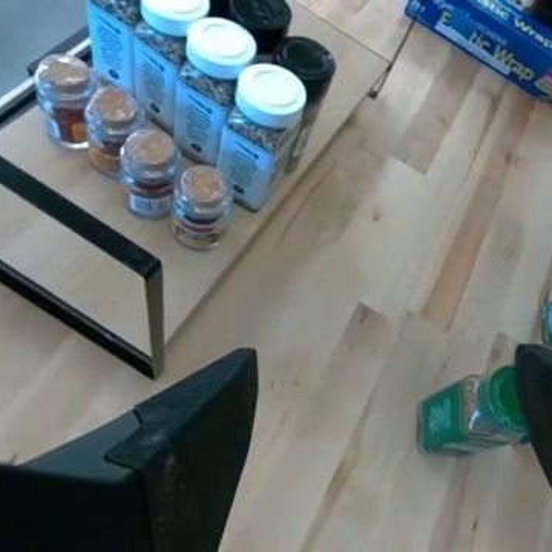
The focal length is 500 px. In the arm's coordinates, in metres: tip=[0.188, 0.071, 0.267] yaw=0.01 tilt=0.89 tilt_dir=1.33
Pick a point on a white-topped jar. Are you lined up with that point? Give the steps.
White-topped jar: at (269, 98)
Where the gripper would land if lowered straight down: (238, 495)
Error right in the image ≈ -0.018 m, ignoring height (the point only appears right of the landing spot because of the viewpoint)
Error up in the image ≈ 0.217 m
Image right, in the arm's axes = (cos(yaw), sin(yaw)) = (cos(0.01), sin(0.01)) = (1.000, 0.010)
Image up, in the arm's axes = (-sin(yaw), cos(yaw)) = (-0.010, 1.000)
Move = error right × image right + error up × image up = -0.018 × (1.000, 0.010) + 0.217 × (-0.010, 1.000) = (-0.020, 0.217) m
Goal = tip + move = (0.188, 0.071) + (-0.020, 0.217) = (0.168, 0.288) m
Distance to move = √((-0.020)² + 0.217²) = 0.218 m
Lined up (within 0.02 m)? 0.218 ≥ 0.02, so no
